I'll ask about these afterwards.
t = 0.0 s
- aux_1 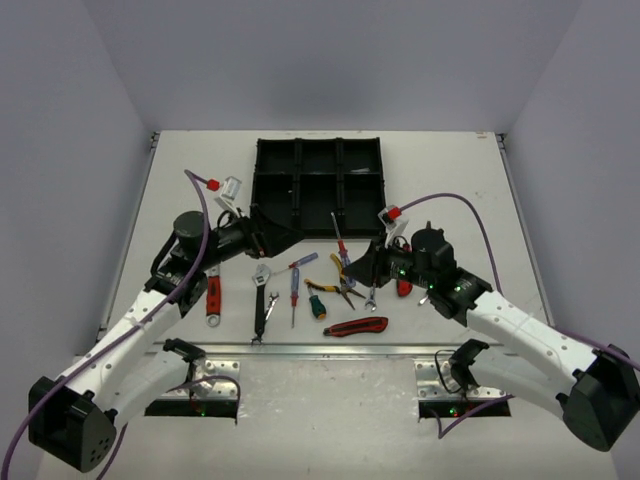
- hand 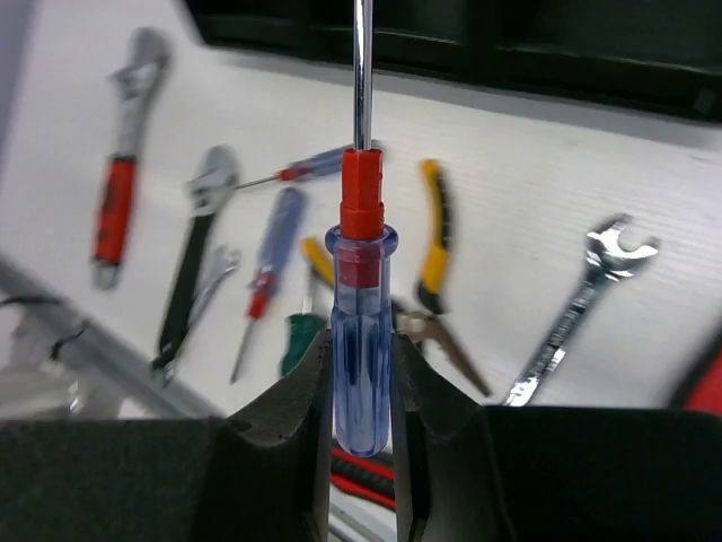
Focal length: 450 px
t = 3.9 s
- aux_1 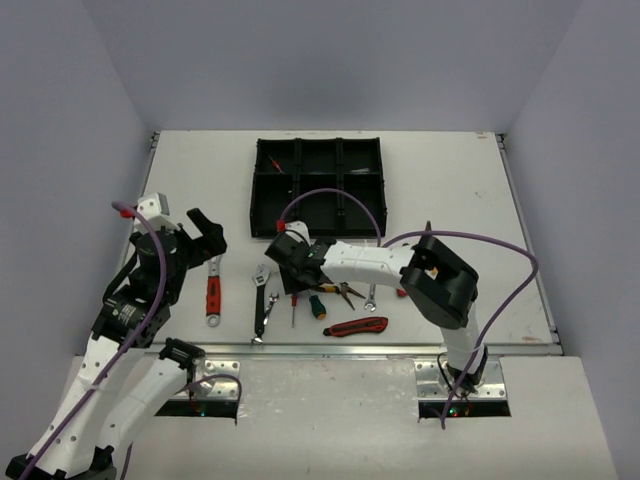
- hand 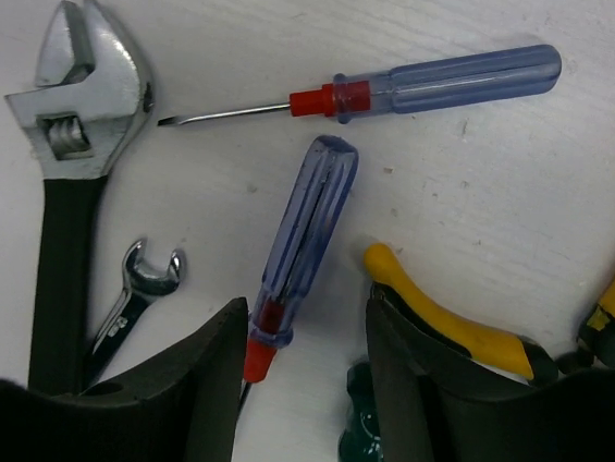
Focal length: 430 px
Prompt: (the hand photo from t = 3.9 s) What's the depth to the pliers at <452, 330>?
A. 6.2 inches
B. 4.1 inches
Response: A

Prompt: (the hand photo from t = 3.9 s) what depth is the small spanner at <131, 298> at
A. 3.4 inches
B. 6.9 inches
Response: B

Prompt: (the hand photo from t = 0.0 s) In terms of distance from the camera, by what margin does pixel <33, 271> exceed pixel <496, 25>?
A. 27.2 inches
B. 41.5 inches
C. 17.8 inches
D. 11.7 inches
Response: D

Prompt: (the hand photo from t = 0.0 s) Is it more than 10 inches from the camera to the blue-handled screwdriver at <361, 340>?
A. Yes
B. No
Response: B

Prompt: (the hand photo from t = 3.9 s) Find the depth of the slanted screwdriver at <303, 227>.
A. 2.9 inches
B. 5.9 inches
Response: B

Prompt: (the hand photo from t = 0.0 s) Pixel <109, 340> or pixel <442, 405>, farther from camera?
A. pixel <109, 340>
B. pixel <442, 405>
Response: A

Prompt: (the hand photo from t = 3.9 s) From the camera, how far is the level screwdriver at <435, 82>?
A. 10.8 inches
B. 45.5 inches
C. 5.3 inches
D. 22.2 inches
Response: C

